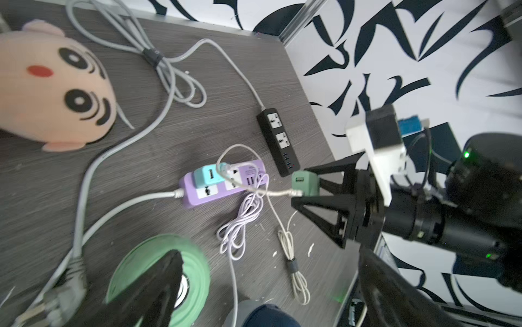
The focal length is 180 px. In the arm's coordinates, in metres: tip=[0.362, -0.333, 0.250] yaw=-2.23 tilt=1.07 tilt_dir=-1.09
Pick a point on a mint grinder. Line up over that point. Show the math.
Mint grinder: pixel (198, 273)
Where the gripper would land: (192, 256)
Gap right in the image ≈ 0.008 m
Gap up in the image ≈ -0.014 m
Image right, in the arm's axes = (cos(yaw), sin(yaw)) = (cos(-2.23), sin(-2.23)) = (-0.612, -0.790)
Image up, in the arm's axes = (-sin(yaw), cos(yaw)) = (0.790, -0.612)
Move = gap right × image right + gap up × image up = 0.008 × (-0.612, -0.790) + (-0.014) × (0.790, -0.612) = (-0.016, 0.002) m
New position = tip + move = (0.362, -0.333) + (-0.016, 0.002) = (0.346, -0.331) m
Length of the move = √((-0.016)² + 0.002²) = 0.016 m
Lined up before moving (within 0.02 m)? 0.016 < 0.02, so yes
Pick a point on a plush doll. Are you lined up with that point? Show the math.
Plush doll: pixel (54, 85)
Where the gripper would land: (192, 256)
Gap right in the image ≈ -0.147 m
Gap up in the image ≈ 0.136 m
Image right, in the arm's axes = (cos(yaw), sin(yaw)) = (cos(-2.23), sin(-2.23)) = (-0.612, -0.790)
Image up, in the arm's axes = (-sin(yaw), cos(yaw)) = (0.790, -0.612)
Move = gap right × image right + gap up × image up = -0.147 × (-0.612, -0.790) + 0.136 × (0.790, -0.612) = (0.197, 0.033) m
New position = tip + move = (0.362, -0.333) + (0.197, 0.033) = (0.559, -0.300) m
Length of the move = √(0.197² + 0.033²) = 0.200 m
Lined up (within 0.02 m)? 0.200 ≥ 0.02, so no
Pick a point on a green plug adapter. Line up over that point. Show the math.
Green plug adapter: pixel (305, 182)
Where the gripper would land: (192, 256)
Gap right in the image ≈ 0.111 m
Gap up in the image ≈ 0.080 m
Image right, in the arm's axes = (cos(yaw), sin(yaw)) = (cos(-2.23), sin(-2.23)) = (-0.612, -0.790)
Image up, in the arm's axes = (-sin(yaw), cos(yaw)) = (0.790, -0.612)
Move = gap right × image right + gap up × image up = 0.111 × (-0.612, -0.790) + 0.080 × (0.790, -0.612) = (-0.005, -0.137) m
New position = tip + move = (0.362, -0.333) + (-0.005, -0.137) = (0.357, -0.470) m
Length of the move = √((-0.005)² + (-0.137)²) = 0.137 m
Lined up before moving (within 0.02 m)? 0.137 ≥ 0.02, so no
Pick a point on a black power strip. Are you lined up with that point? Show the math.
Black power strip: pixel (279, 141)
Where the gripper would land: (192, 256)
Gap right in the image ≈ 0.192 m
Gap up in the image ≈ 0.227 m
Image right, in the arm's axes = (cos(yaw), sin(yaw)) = (cos(-2.23), sin(-2.23)) = (-0.612, -0.790)
Image up, in the arm's axes = (-sin(yaw), cos(yaw)) = (0.790, -0.612)
Move = gap right × image right + gap up × image up = 0.192 × (-0.612, -0.790) + 0.227 × (0.790, -0.612) = (0.062, -0.291) m
New position = tip + move = (0.362, -0.333) + (0.062, -0.291) = (0.424, -0.624) m
Length of the move = √(0.062² + (-0.291)²) = 0.298 m
Lined up (within 0.02 m)? 0.298 ≥ 0.02, so no
